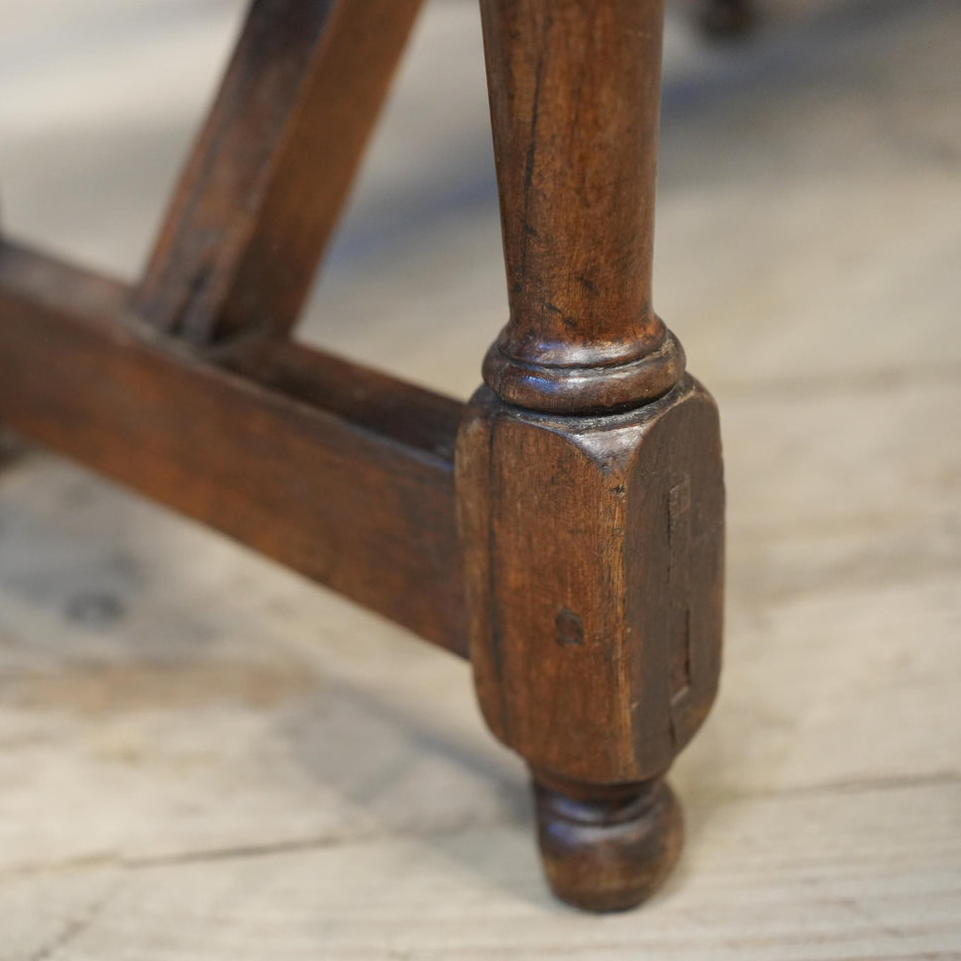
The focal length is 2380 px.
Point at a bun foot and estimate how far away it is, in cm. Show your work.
Position in the image: (607, 840)
Edges: (537, 831), (680, 847)
Apparent size = sqrt((680 - 537)^2 + (847 - 831)^2) = 144 px
Actual size: about 3.1 cm
Distance from the camera = focal length * actual size / apparent size = 2380 * 3.1 / 144 = 51.2 cm
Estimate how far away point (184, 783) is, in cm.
57.9
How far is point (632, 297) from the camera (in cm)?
46.3
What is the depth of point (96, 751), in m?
0.59
